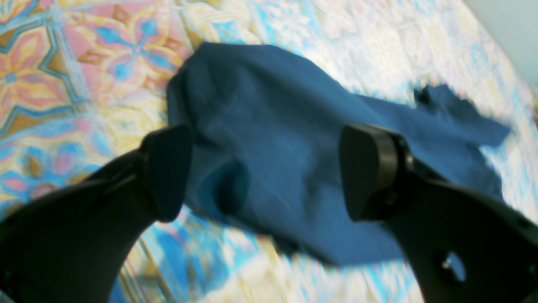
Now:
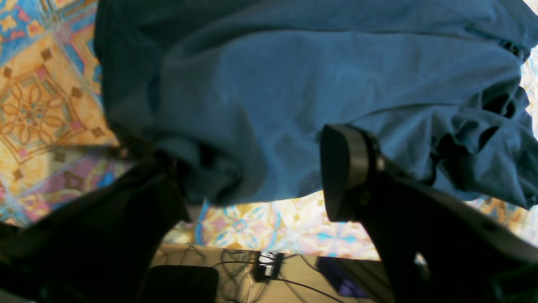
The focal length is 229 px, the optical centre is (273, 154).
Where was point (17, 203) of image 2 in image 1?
out of view
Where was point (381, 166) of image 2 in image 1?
on the gripper
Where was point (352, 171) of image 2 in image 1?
on the gripper
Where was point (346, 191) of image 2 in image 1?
on the gripper
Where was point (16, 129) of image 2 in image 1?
out of view
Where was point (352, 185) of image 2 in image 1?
on the gripper
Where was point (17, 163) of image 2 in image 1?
out of view
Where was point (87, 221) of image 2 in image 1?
on the gripper
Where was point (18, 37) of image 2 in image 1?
out of view
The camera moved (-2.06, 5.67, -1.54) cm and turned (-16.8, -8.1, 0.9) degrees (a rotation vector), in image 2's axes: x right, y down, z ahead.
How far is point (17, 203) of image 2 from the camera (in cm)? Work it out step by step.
Same point in image 1: out of view, so can't triangulate
Depth by eye ≈ 17.5 cm
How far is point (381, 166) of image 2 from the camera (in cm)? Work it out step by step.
Same point in image 1: it moves with the camera, so can't triangulate
Depth by eye ≈ 7.7 cm
